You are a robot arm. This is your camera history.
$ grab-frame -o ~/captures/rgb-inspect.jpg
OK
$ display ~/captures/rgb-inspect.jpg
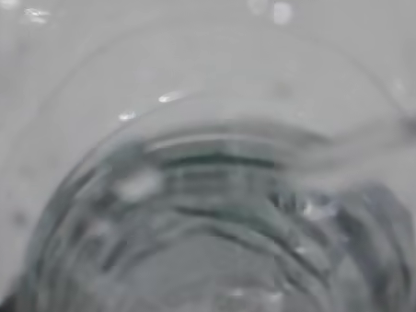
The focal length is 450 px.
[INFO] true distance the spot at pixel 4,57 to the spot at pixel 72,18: 73 millimetres
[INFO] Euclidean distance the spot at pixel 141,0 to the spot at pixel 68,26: 68 millimetres
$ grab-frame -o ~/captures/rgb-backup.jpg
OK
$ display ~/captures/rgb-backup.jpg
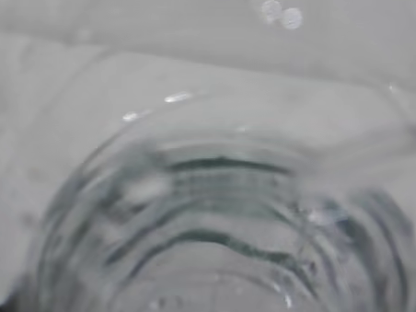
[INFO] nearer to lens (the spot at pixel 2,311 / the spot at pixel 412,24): the spot at pixel 2,311
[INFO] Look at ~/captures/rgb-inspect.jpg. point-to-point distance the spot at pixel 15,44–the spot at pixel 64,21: 49 millimetres
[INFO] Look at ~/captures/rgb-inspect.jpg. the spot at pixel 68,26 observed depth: 363 millimetres
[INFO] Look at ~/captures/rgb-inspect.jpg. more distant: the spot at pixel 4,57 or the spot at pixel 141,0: the spot at pixel 141,0
